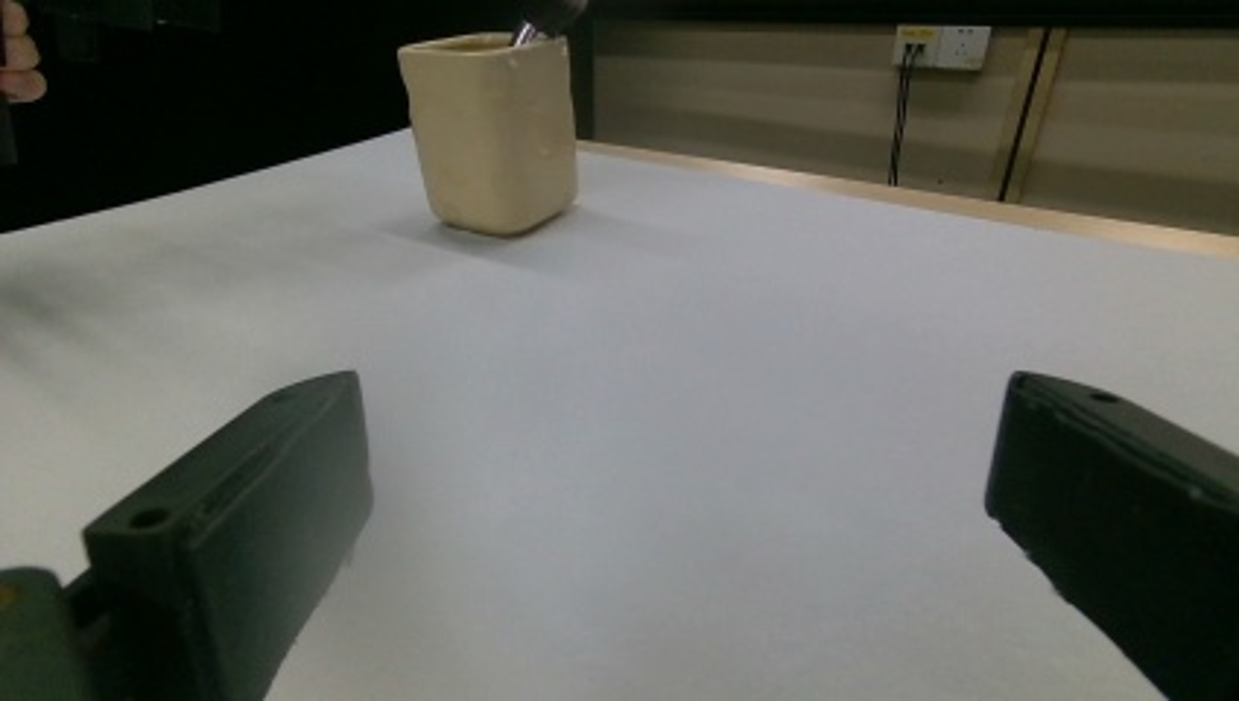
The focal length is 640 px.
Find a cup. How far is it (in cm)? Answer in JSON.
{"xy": [486, 138], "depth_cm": 36.1}
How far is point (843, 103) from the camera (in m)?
1.397
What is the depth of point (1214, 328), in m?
0.268
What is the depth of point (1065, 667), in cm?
14.9
